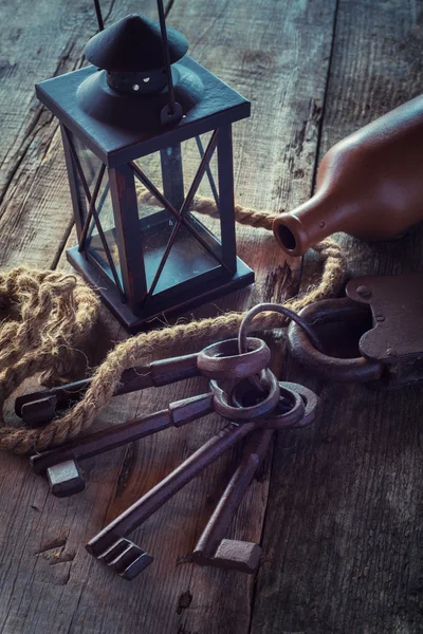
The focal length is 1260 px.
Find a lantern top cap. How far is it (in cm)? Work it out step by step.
Location: (133, 45)
Edges: (85, 50), (187, 41)
Apparent size = √((187 - 85)² + (50 - 41)²) = 102 px
Physical size ≈ 6.1 cm
Depth = focal length · physical size / apparent size = 1260 · 6.1 / 102 = 75.4 cm
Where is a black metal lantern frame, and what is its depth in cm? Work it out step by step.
Location: (127, 219)
Edges: (104, 73), (171, 310)
Apparent size = √((171 - 104)² + (310 - 73)²) = 246 px
Physical size ≈ 15.7 cm
Depth = focal length · physical size / apparent size = 1260 · 15.7 / 246 = 80.4 cm
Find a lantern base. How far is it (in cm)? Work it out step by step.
Location: (155, 308)
Edges: (84, 278), (249, 284)
Apparent size = √((249 - 84)² + (284 - 278)²) = 165 px
Physical size ≈ 11.1 cm
Depth = focal length · physical size / apparent size = 1260 · 11.1 / 165 = 84.8 cm
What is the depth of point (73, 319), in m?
0.808
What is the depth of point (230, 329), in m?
0.804
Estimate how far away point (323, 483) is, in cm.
74.0
